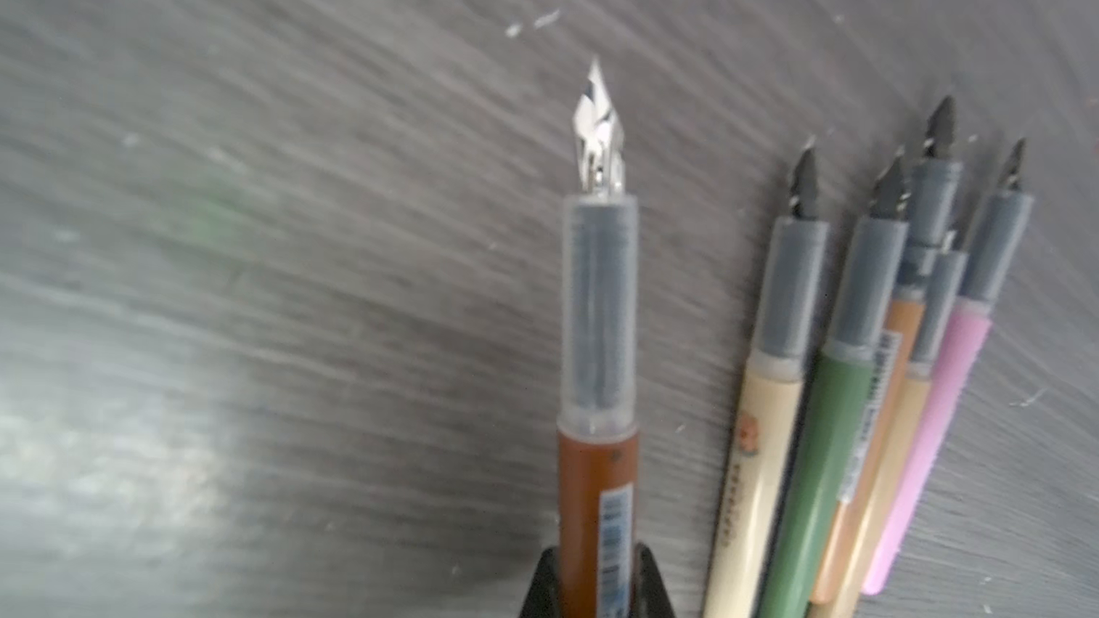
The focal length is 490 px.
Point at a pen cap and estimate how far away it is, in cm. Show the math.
Position in the image: (875, 249)
Edge pixels: (846, 362), (882, 219)
Span in the image = sqrt((882 - 846)^2 + (362 - 219)^2) = 147 px
Actual span ≈ 3.2 cm
Distance from the camera = focal length * actual span / span in the image = 490 * 3.2 / 147 = 10.7 cm
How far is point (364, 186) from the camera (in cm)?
7.2
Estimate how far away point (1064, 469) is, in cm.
19.4
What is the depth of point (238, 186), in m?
0.07
